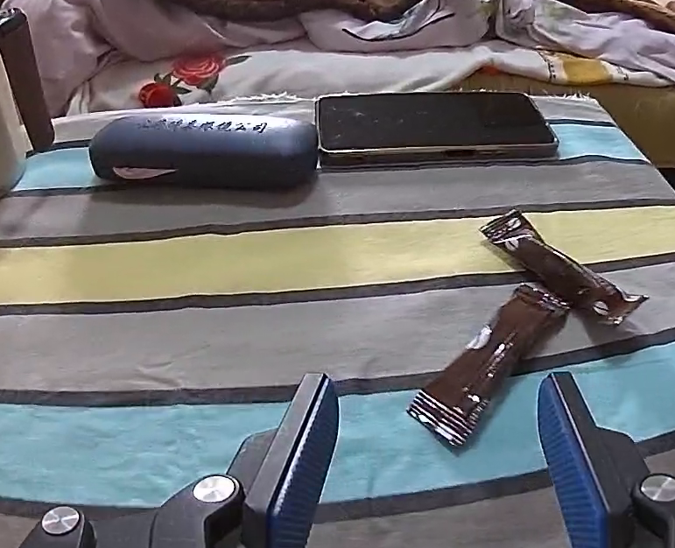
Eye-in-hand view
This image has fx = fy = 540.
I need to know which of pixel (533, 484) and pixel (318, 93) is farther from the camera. pixel (318, 93)
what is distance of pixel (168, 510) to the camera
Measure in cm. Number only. 7.6
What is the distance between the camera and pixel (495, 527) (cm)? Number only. 16.3
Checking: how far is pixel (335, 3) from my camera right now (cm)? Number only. 73.4
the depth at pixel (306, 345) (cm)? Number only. 22.6
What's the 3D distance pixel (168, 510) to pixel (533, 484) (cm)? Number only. 14.1
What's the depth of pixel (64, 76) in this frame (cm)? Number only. 61.2
